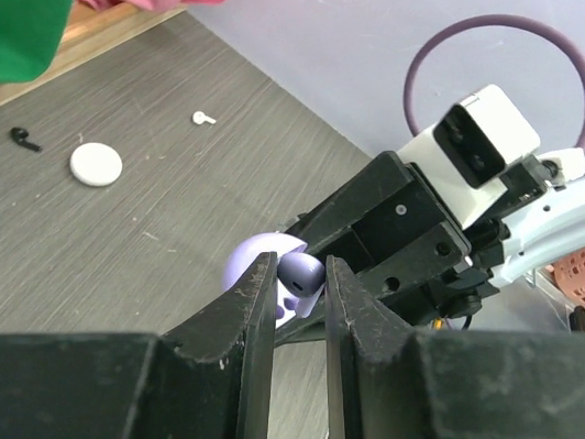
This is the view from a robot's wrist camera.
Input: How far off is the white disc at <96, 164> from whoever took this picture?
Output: approximately 0.448 meters
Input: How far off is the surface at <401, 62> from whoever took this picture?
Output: approximately 0.660 meters
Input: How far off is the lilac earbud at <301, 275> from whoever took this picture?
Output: approximately 0.139 meters
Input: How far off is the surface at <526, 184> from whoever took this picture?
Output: approximately 0.211 meters
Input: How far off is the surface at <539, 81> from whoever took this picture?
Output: approximately 0.610 meters
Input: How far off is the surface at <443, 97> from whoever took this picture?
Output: approximately 0.671 meters
